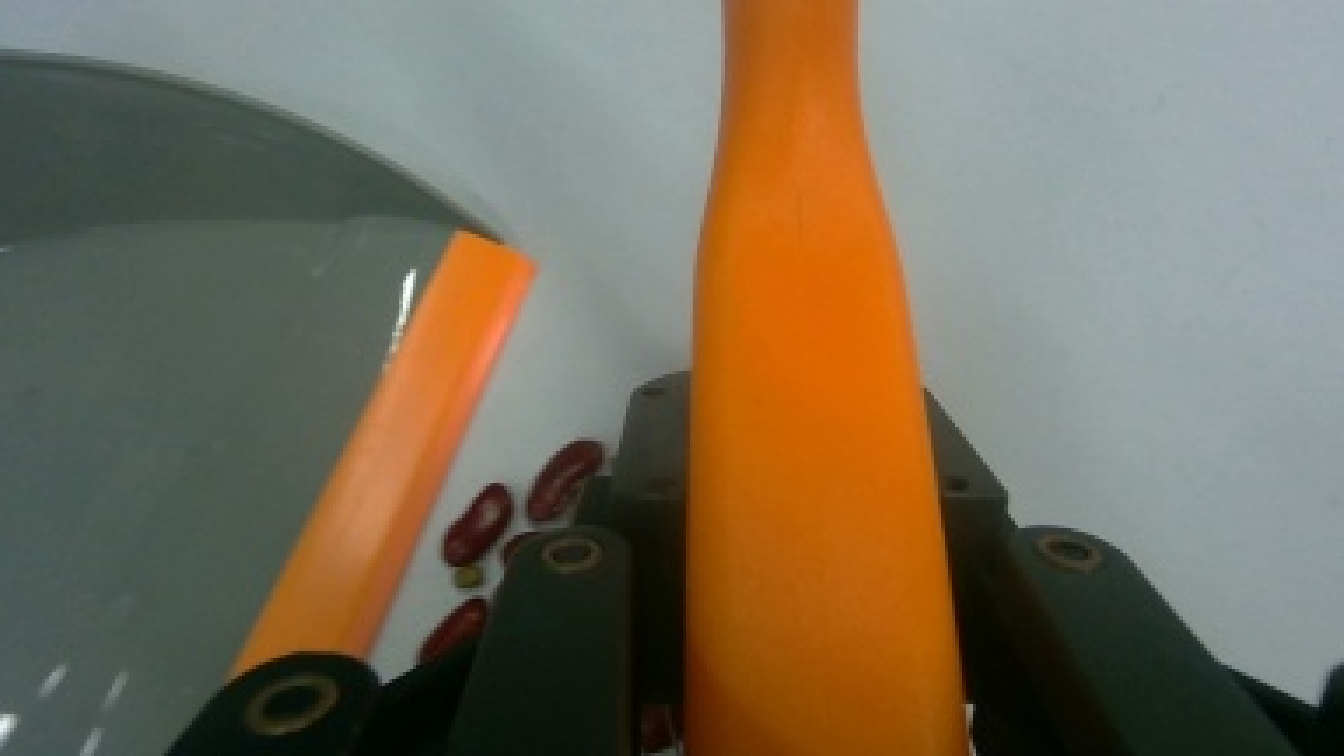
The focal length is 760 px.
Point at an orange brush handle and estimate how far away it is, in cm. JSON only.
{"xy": [824, 645], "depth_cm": 6.6}
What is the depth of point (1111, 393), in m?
0.144
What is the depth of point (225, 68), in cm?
17.9
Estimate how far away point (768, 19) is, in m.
0.095
